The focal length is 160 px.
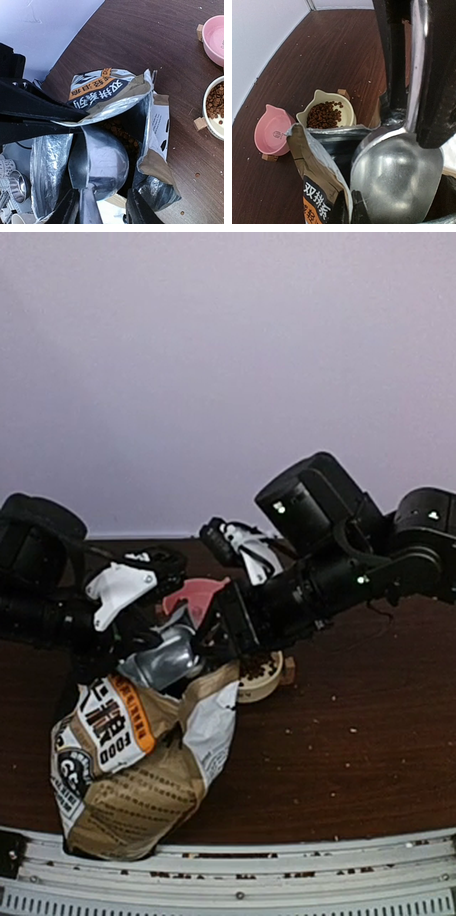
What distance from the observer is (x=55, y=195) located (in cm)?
14.0

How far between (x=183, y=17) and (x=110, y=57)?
0.252m

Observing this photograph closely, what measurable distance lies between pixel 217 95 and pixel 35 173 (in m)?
0.325

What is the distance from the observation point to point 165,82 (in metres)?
0.362

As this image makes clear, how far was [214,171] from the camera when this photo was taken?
271 mm

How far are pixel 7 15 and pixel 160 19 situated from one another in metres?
0.498

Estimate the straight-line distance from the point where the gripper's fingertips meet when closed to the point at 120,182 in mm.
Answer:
19

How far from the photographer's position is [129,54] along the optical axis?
0.425m

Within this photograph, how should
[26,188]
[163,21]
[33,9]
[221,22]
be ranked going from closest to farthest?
[221,22] → [163,21] → [33,9] → [26,188]

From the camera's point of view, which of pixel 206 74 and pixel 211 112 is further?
pixel 206 74

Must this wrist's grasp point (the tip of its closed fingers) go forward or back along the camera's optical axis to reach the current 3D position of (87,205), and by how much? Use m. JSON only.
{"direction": "back", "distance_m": 0.021}

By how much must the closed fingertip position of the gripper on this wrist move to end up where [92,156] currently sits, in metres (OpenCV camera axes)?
(-0.007, -0.027, 0.003)

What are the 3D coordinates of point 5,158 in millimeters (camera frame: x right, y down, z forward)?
(-508, 228, 622)

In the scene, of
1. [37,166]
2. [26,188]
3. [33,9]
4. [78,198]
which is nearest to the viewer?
[78,198]

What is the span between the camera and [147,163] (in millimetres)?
114

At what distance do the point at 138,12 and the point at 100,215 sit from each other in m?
0.534

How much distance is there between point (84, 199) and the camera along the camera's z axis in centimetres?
7.5

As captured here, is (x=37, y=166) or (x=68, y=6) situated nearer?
(x=37, y=166)

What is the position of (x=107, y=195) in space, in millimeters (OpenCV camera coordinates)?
(-3, 59, 102)

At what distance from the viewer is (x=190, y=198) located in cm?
28.1

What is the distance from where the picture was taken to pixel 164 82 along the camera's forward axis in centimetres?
36.4

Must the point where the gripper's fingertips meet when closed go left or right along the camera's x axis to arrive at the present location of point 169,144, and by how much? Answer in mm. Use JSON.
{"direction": "right", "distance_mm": 133}

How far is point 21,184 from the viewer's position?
0.515 m

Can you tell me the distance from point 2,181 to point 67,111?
749 millimetres

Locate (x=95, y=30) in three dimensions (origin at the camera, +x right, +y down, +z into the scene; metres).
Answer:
(-0.055, -0.286, 0.508)

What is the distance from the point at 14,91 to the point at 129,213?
0.104 metres

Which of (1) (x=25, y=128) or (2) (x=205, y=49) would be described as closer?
(1) (x=25, y=128)
